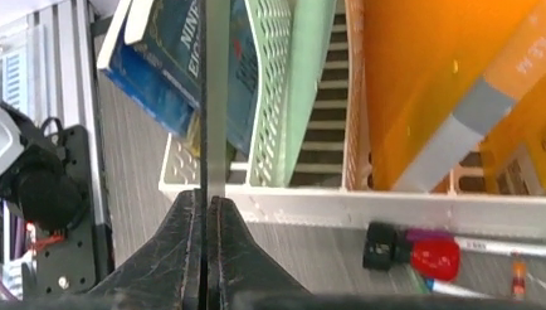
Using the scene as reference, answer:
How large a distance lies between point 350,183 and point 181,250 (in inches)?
15.95

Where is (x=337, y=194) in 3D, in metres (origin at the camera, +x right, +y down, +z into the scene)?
(0.050, 0.031, 0.442)

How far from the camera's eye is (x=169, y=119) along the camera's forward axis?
1.535ft

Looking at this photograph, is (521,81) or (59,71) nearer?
(521,81)

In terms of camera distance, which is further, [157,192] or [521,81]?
[157,192]

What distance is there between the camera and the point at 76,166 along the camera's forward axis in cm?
60.8

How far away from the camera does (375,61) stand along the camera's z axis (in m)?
0.52

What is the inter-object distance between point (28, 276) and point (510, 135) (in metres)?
0.49

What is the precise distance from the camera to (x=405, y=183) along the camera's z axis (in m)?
0.44

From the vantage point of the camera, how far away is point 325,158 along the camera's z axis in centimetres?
55.2

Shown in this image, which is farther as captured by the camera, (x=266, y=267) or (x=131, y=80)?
(x=131, y=80)

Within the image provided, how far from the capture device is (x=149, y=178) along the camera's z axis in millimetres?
591

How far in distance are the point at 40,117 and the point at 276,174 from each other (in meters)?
0.33

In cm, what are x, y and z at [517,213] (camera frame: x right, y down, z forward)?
(18.5, 4.4, 43.4)

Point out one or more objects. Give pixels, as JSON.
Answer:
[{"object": "clipboard", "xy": [214, 29]}]

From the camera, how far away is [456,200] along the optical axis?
42.5 cm

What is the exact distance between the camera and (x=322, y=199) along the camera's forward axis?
456 mm

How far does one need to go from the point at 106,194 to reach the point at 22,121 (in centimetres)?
14.0
